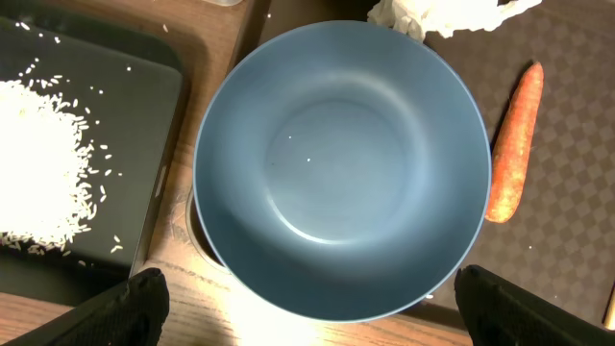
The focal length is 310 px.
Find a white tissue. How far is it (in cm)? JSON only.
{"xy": [415, 17], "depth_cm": 23.5}
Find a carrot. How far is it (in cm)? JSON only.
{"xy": [513, 144], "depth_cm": 24.4}
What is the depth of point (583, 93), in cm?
27.3
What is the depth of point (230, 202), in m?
0.227
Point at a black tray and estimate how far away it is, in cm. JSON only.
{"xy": [137, 106], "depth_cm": 23.6}
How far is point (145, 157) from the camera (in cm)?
23.8
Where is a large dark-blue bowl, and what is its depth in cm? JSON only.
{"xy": [342, 161], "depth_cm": 25.2}
